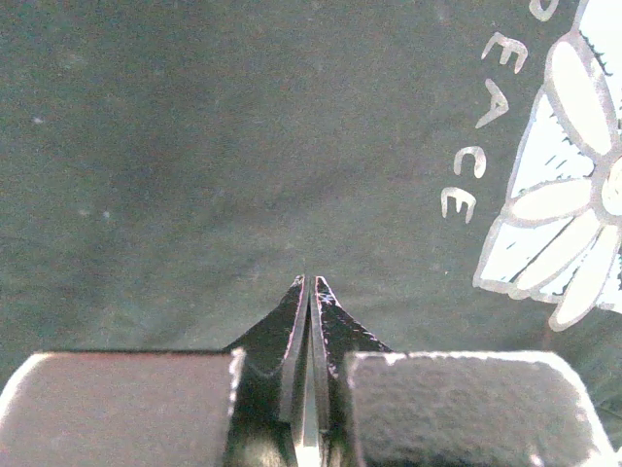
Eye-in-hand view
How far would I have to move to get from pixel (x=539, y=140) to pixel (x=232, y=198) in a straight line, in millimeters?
I get 182 mm.
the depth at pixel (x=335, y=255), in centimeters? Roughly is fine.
The camera is 21 cm from pixel (x=335, y=255).
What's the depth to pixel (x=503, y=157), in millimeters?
224 mm.
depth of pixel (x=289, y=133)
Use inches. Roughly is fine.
It's roughly 7 in from the lens.
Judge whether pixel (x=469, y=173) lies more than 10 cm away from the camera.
yes
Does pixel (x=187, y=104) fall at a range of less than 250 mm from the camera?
yes
